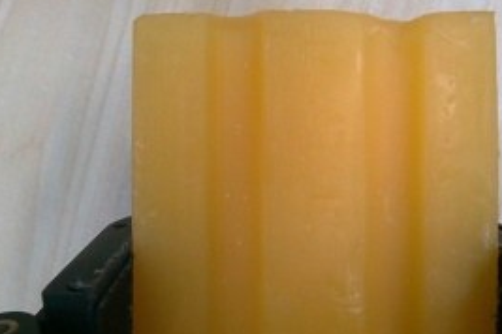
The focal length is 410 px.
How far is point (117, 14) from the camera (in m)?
0.14
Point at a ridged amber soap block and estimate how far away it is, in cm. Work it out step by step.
Location: (311, 220)
Edge pixels: (134, 224), (497, 224)
Span in pixels = 497 - 134 = 363 px
Real span ≈ 6.7 cm
Depth = focal length · real span / span in pixels = 410 · 6.7 / 363 = 7.6 cm
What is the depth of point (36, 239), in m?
0.14
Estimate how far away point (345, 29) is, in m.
0.07
